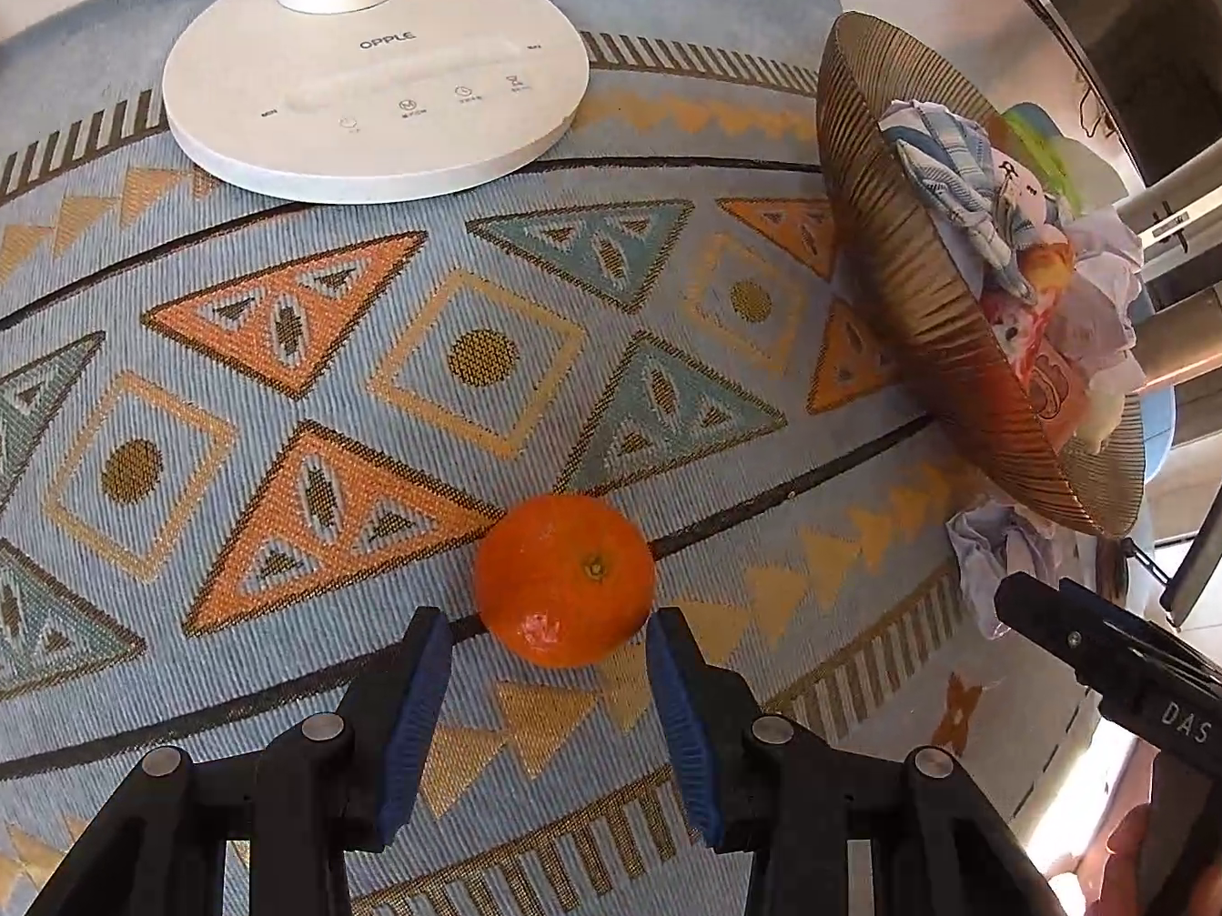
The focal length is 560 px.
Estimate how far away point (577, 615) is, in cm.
11.1
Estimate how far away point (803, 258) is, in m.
0.196
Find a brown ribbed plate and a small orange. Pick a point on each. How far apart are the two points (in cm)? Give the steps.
Brown ribbed plate: pixel (925, 316), depth ≈ 13.6 cm
Small orange: pixel (561, 570), depth ≈ 11.1 cm
Difference in the image plane ≈ 13.1 cm
Depth difference = 13.6 - 11.1 = 2.5 cm
Distance = sqrt(difference in the image plane^2 + depth difference^2) = sqrt(13.1^2 + 2.5^2) = 13.3 cm
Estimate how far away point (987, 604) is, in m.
0.165
